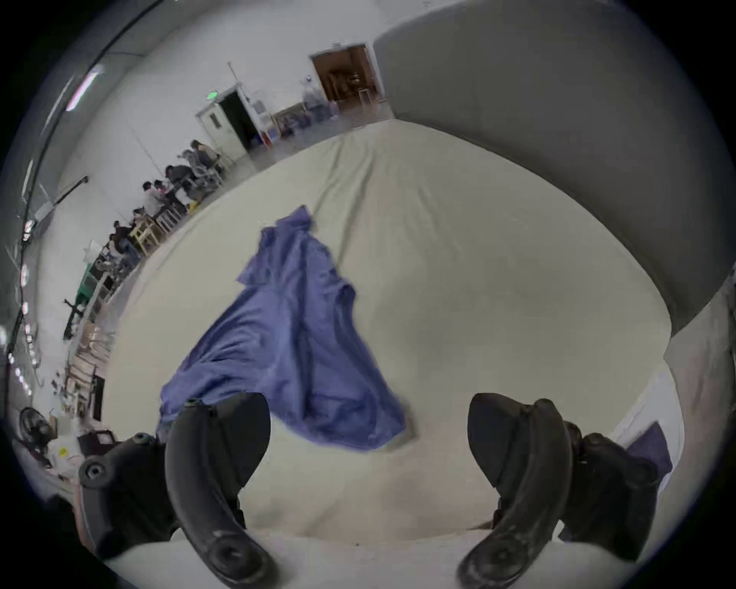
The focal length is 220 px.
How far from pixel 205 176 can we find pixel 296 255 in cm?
475.1

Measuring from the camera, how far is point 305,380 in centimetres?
26.9

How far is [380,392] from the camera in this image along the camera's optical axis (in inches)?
9.70

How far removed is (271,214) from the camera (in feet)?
1.991

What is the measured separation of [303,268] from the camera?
0.393 meters

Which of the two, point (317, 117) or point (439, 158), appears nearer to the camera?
point (439, 158)

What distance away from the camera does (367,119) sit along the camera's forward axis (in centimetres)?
330.1

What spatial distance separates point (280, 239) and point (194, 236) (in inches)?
28.94

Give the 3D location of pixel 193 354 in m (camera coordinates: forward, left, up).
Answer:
(0.373, 0.390, -0.133)

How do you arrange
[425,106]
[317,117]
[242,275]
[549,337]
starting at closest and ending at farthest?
[549,337], [242,275], [425,106], [317,117]

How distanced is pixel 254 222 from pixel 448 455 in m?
0.742

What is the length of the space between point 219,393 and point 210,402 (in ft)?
0.105

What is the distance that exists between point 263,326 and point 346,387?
0.625 ft

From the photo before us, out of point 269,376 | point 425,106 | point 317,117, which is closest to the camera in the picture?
point 269,376

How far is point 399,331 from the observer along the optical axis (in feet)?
0.959

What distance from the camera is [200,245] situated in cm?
69.4

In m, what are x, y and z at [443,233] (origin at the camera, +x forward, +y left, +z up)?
(0.371, -0.138, 0.111)

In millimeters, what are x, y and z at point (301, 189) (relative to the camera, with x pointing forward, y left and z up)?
(649, 220, 348)

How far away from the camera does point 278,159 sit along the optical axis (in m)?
3.078

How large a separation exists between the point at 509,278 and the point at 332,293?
0.909 feet

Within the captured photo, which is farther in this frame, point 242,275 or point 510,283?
point 242,275

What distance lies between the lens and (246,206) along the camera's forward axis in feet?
2.436

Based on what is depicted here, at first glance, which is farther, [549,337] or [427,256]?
[427,256]
